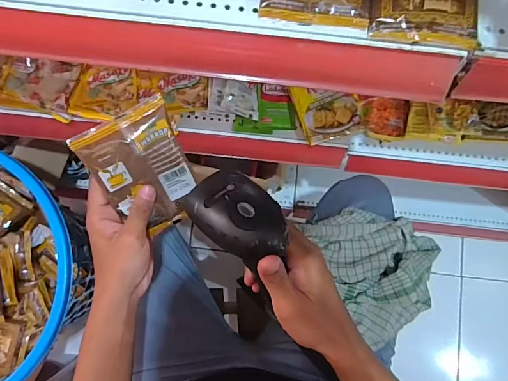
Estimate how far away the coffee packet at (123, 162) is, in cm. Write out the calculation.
Opposite edges: (113, 119), (168, 225)
Real size ≈ 12.0 cm
Size in pixels = √((168 - 113)² + (225 - 119)²) = 119 px
Focal length ≈ 360 px
Distance = focal length × real size / size in pixels = 360 × 12.0 / 119 = 36.3 cm
